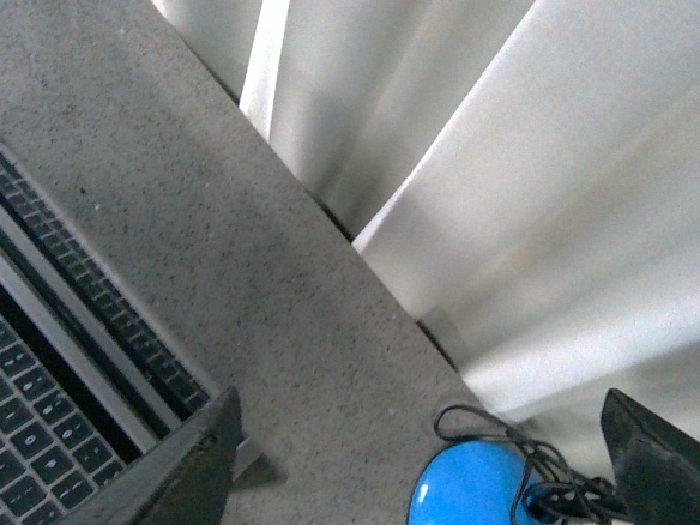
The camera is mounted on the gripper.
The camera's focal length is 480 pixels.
Camera view: the laptop left or right of the gripper?
left
Looking down the gripper's axis, how far ahead of the tips is the laptop (cm)? Just the number.
16
